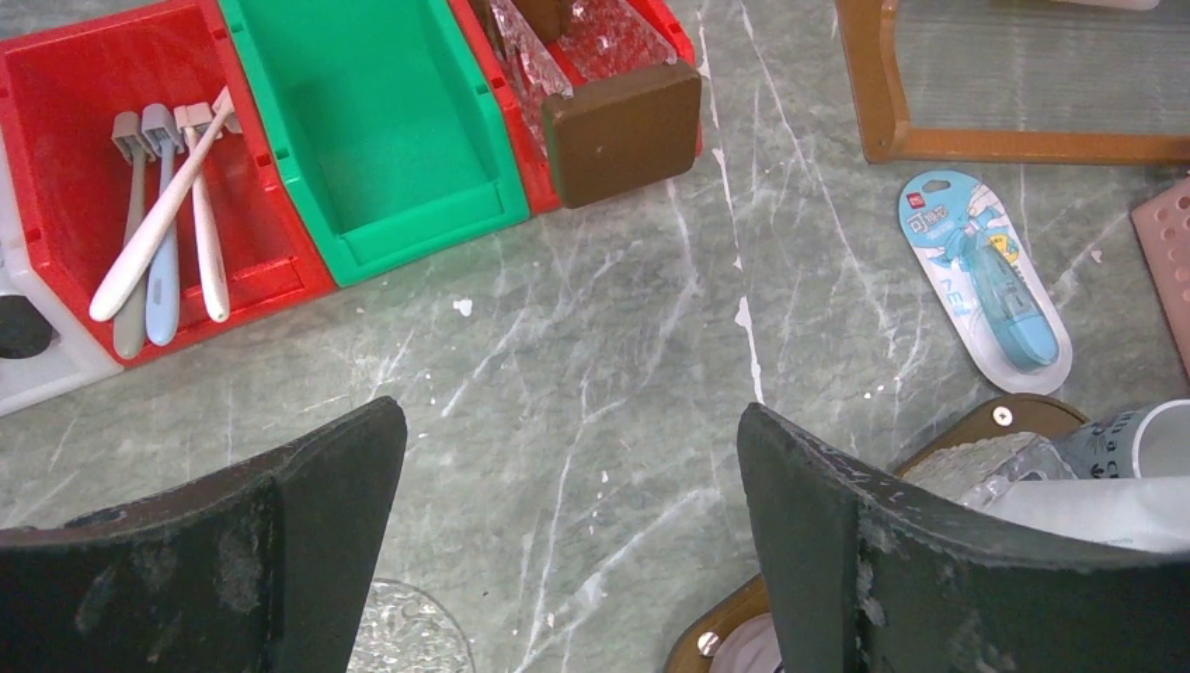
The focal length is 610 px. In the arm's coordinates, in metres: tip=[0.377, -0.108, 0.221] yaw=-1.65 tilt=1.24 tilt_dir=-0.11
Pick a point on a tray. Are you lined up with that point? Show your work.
Tray: pixel (1012, 412)
Going straight down, the gripper lands at: (555, 496)
Gap right in the picture ≈ 0.268 m
Gap up in the picture ≈ 0.049 m
Picture right, in the arm's axes = (cos(yaw), sin(yaw)) = (cos(-1.65), sin(-1.65)) = (-0.079, -0.997)
Picture up, in the arm's axes = (-sin(yaw), cos(yaw)) = (0.997, -0.079)
Move = gap right × picture right + gap up × picture up = 0.268 × (-0.079, -0.997) + 0.049 × (0.997, -0.079) = (0.028, -0.271) m
New position = tip + move = (0.377, -0.108) + (0.028, -0.271) = (0.405, -0.379) m
Distance to move = √(0.028² + (-0.271)²) = 0.272 m
Lined up (within 0.02 m)? 0.272 ≥ 0.02, so no
